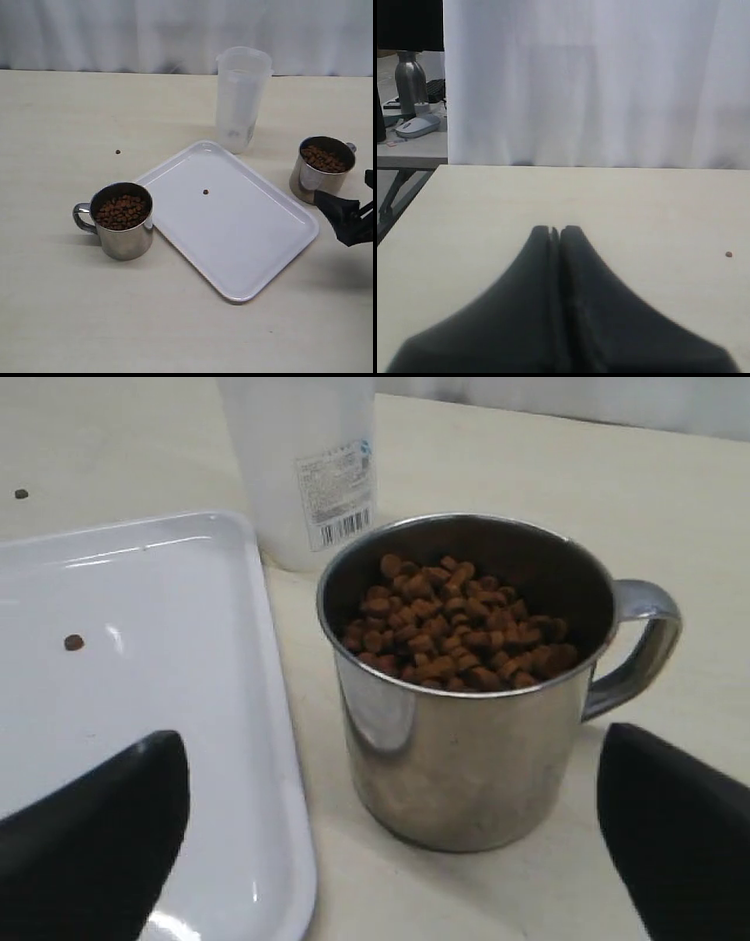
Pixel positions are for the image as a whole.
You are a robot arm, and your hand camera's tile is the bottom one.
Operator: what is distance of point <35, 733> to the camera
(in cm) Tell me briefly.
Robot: 23.4 cm from the camera.
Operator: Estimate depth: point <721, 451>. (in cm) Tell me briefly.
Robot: 40.0 cm or so.
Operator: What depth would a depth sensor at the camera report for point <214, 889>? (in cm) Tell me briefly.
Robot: Depth: 18.2 cm.
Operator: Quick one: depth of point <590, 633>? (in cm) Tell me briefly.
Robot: Approximately 16.8 cm.
